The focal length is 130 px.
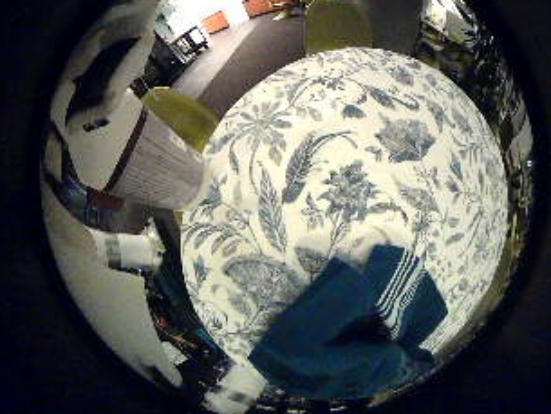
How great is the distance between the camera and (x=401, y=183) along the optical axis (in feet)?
0.446

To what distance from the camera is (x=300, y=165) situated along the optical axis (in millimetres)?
176

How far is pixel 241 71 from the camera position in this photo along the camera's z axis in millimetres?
1286

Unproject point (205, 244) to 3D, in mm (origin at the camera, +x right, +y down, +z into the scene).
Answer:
(-114, 65, 211)

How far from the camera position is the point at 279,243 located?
0.179 m

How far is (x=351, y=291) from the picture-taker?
108 millimetres

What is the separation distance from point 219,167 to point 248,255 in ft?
0.478

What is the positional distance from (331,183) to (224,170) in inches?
6.45

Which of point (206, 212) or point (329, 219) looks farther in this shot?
point (206, 212)

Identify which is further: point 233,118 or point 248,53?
point 248,53

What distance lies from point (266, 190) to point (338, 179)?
0.322 ft

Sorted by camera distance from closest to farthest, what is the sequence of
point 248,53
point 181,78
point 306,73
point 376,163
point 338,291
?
1. point 338,291
2. point 376,163
3. point 306,73
4. point 248,53
5. point 181,78

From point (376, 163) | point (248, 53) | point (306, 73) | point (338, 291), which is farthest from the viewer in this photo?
point (248, 53)

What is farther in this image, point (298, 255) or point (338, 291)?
point (298, 255)

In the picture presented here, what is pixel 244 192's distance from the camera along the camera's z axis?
0.646ft

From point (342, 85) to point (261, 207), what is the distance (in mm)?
250

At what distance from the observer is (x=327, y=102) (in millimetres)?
167

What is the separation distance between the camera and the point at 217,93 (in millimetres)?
1316

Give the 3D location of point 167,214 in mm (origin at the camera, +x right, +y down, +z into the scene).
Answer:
(-407, 48, 443)

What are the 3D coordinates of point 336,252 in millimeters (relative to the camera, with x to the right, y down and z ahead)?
(74, 58, 158)

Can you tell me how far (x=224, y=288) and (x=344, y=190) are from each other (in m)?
0.225

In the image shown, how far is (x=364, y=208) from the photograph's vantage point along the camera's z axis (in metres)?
0.151

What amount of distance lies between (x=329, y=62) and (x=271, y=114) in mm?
187
